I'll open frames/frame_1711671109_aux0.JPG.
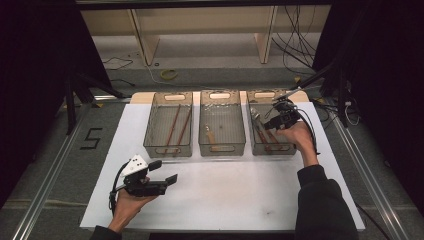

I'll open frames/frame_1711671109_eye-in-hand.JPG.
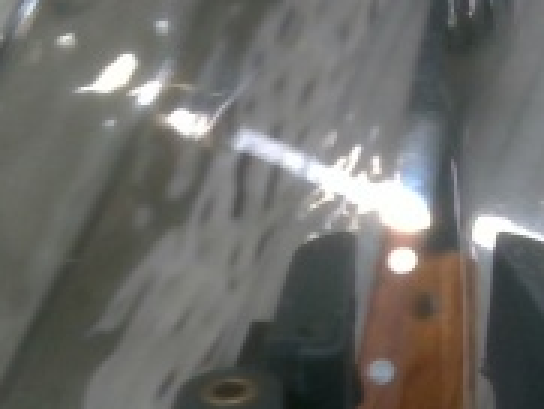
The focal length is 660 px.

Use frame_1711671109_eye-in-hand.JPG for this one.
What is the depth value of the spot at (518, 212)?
The distance between the lens and the spot at (518, 212) is 163 mm.
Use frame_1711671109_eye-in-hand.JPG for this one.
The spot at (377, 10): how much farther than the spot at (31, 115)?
Subtracting the depth of the spot at (31, 115) from that of the spot at (377, 10) gives 52 mm.
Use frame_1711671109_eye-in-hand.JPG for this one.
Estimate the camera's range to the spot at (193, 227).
The camera sees the spot at (193, 227) at a depth of 184 mm.
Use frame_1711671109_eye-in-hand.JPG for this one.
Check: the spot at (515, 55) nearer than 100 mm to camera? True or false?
False
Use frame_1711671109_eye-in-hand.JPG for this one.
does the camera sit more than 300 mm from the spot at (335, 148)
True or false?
False
